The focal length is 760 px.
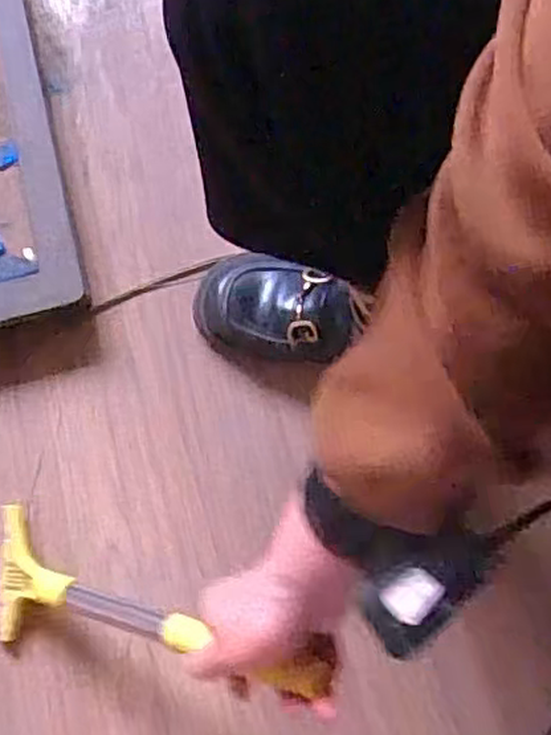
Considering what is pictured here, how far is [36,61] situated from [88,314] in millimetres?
244

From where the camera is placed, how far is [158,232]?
0.664 metres

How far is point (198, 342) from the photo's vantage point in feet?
2.074

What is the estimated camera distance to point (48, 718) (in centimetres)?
61.4

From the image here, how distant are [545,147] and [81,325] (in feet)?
1.564

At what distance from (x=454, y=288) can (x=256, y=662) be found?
0.844 ft

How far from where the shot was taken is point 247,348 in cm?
62.5

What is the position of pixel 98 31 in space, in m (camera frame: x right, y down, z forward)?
(-0.170, -0.324, 0.679)

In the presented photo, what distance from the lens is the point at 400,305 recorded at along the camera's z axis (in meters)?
0.365

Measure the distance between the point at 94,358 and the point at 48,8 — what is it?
348 mm

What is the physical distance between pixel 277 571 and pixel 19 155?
0.434 metres

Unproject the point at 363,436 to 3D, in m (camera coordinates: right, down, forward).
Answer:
(0.040, 0.029, 0.374)

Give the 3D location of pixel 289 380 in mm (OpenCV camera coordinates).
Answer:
(9, 6, 615)

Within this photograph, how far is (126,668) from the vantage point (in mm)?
639

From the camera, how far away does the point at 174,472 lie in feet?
2.005

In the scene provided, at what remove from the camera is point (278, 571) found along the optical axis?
1.450 feet

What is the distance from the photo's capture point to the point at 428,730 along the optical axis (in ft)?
2.074

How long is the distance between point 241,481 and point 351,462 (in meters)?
0.230
